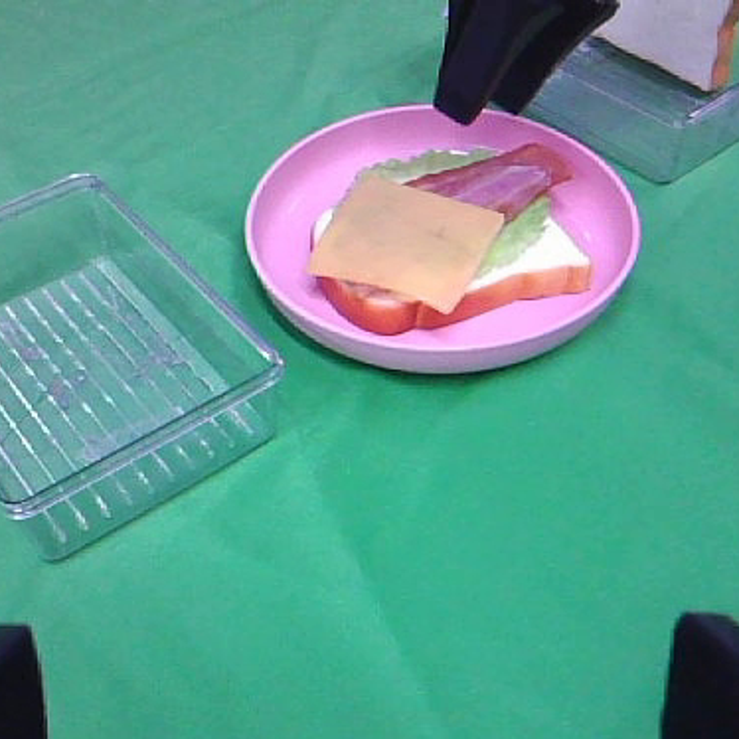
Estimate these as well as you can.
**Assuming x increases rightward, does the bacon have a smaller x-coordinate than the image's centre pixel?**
No.

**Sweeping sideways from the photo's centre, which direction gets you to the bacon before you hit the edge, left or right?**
Right.

